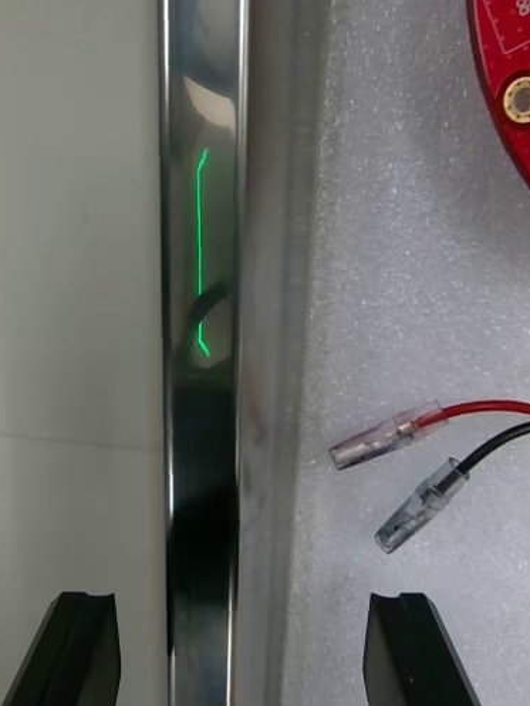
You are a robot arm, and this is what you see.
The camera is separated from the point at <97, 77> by 10 centimeters.
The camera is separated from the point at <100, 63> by 10 centimeters.
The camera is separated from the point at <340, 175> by 10 centimeters.
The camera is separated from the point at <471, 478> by 11 centimeters.
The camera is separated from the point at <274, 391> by 11 centimeters.
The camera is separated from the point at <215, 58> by 7 centimeters.
